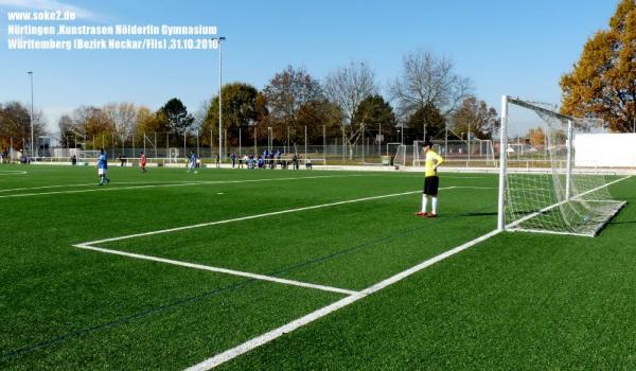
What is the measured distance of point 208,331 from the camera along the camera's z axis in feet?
14.2

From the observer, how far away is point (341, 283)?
5.86m

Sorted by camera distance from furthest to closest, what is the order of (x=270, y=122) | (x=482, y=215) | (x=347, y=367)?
(x=270, y=122) > (x=482, y=215) > (x=347, y=367)

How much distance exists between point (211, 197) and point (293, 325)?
1231 cm

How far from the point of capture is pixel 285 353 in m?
3.86

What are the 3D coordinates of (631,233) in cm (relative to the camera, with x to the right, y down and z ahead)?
(571, 88, 925)

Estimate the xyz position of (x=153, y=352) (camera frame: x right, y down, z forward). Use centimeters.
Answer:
(-126, 127, 387)

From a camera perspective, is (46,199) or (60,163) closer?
(46,199)

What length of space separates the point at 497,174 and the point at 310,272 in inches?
1177

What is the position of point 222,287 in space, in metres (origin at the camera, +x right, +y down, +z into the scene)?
(-1.07, 1.14, 5.67)

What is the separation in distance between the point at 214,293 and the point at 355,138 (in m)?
64.8

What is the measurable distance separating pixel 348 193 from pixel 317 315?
13209 mm

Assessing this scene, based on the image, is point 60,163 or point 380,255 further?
point 60,163

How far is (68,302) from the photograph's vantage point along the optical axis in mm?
5086

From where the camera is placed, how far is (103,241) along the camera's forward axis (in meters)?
8.51

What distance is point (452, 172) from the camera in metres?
37.1

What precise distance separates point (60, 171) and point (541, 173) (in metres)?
34.3

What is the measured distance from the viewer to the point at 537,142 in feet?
56.7

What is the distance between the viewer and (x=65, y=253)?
7449mm

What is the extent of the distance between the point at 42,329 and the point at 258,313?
6.06 ft

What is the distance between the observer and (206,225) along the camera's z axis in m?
10.3

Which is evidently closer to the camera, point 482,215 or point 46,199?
point 482,215

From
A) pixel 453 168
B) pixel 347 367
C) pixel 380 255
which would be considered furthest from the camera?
pixel 453 168
